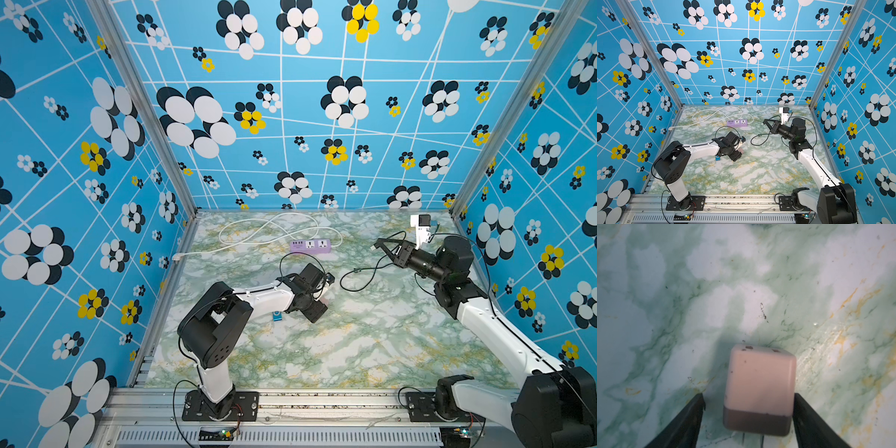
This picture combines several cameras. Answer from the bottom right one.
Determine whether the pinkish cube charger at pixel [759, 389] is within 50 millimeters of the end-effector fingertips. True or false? True
